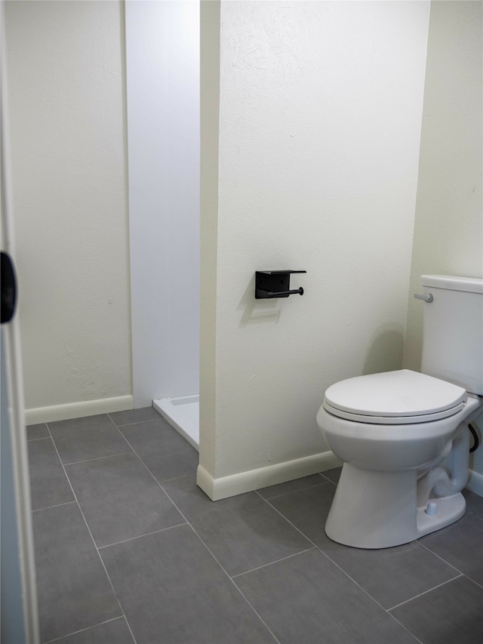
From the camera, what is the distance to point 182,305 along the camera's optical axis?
2.73 metres

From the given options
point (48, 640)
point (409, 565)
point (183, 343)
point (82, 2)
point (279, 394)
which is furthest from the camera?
point (183, 343)

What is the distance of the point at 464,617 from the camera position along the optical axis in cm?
133

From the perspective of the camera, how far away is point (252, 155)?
5.54 feet

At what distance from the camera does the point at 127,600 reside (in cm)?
137

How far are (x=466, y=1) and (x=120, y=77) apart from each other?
1.49 m

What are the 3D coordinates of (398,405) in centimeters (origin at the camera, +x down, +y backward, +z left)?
(25, -153, -46)

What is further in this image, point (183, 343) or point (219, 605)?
point (183, 343)

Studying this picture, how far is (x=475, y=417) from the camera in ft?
5.95

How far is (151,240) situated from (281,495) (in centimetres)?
140

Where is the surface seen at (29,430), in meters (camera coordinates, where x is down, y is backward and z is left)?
(0.51, -2.42, 1.00)

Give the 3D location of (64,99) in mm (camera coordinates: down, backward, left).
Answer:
(-1002, -2318, 797)

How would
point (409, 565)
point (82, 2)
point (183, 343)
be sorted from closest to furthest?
point (409, 565) < point (82, 2) < point (183, 343)

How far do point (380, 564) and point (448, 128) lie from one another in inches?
61.2

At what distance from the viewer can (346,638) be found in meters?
1.26

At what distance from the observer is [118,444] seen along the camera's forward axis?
2.29m

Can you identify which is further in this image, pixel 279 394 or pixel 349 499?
pixel 279 394

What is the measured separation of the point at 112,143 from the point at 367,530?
199 cm

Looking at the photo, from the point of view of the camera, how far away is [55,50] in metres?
2.27

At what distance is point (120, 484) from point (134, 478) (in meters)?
0.06

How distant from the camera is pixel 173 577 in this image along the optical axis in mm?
1450

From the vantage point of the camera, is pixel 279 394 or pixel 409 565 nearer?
pixel 409 565

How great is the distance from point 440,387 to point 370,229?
2.21 feet
